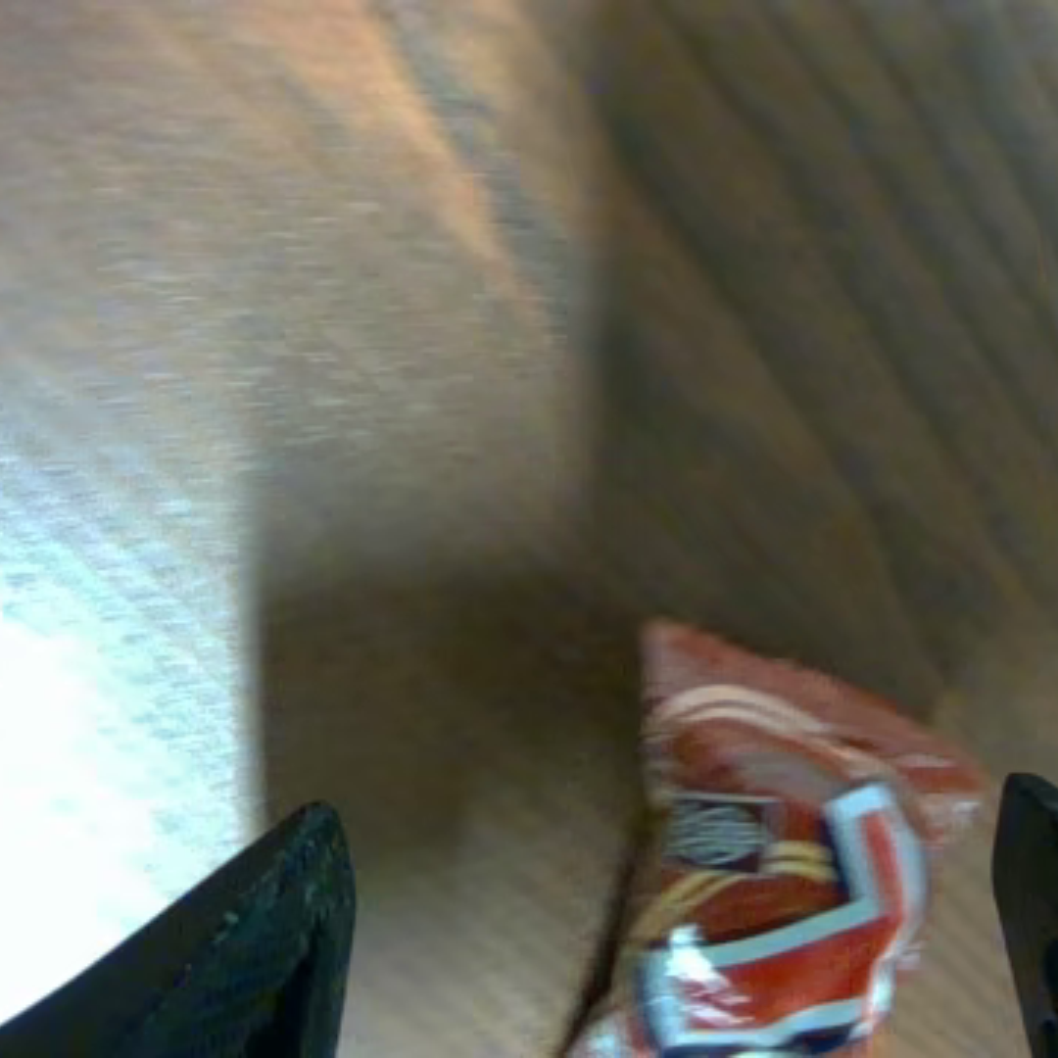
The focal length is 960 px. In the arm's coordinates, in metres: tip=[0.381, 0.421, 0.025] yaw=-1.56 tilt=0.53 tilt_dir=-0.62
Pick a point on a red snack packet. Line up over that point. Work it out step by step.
Red snack packet: pixel (786, 853)
Spot straight below the gripper: (577, 794)
Offset right in the picture ≈ 0.017 m
Offset up in the picture ≈ 0.000 m
Picture right, in the arm's axes = (cos(yaw), sin(yaw)) = (cos(-1.56), sin(-1.56)) = (0.011, -1.000)
Picture up, in the arm's axes = (-sin(yaw), cos(yaw)) = (1.000, 0.011)
Move = offset right * picture right + offset up * picture up = 0.017 * (0.011, -1.000) + 0.000 * (1.000, 0.011) = (0.000, -0.017) m
New position = tip + move = (0.381, 0.421) + (0.000, -0.017) = (0.381, 0.404) m
Length of the move = sqrt(0.000^2 + (-0.017)^2) = 0.017 m
Already lined up (within 0.02 m)? 0.017 < 0.02, so yes
